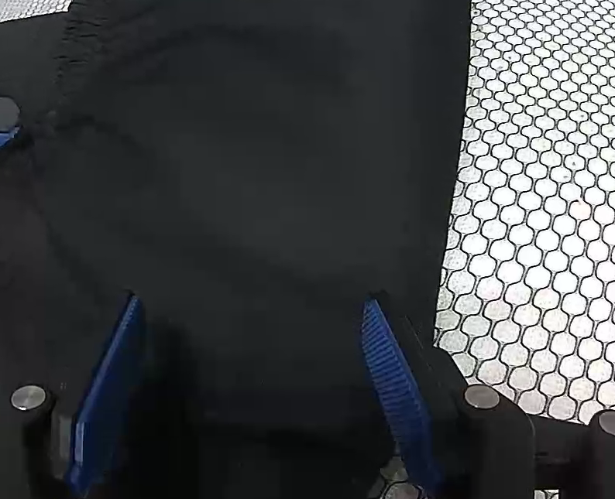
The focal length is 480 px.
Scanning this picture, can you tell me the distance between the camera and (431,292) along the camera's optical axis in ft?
0.484

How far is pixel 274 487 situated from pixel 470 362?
6.8cm

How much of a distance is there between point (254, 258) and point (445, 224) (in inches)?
2.57

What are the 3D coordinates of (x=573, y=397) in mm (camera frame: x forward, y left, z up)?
(126, -83, -48)

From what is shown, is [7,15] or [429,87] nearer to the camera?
[429,87]

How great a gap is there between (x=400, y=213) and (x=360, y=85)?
0.193 ft

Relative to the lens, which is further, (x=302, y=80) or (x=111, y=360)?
(x=302, y=80)

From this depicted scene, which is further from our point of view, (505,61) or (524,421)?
(505,61)

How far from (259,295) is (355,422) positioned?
0.051 metres

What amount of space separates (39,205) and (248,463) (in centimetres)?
14.7

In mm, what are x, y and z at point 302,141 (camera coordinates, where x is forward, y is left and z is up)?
(173, 2, 40)

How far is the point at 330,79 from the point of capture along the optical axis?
0.183 meters

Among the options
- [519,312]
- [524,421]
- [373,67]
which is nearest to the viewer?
[524,421]

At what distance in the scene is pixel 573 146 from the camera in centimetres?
17.0

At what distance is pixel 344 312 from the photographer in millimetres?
141

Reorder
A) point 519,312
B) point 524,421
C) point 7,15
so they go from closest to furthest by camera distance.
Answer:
point 524,421
point 519,312
point 7,15

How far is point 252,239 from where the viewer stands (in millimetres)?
159

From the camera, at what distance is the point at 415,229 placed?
154mm

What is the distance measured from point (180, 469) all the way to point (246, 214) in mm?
88

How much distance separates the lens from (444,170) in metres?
0.164

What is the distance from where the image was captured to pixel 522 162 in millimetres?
170

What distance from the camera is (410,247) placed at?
15.1 centimetres

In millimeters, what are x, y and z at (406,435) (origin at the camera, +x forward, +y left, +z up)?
(82, -19, -35)
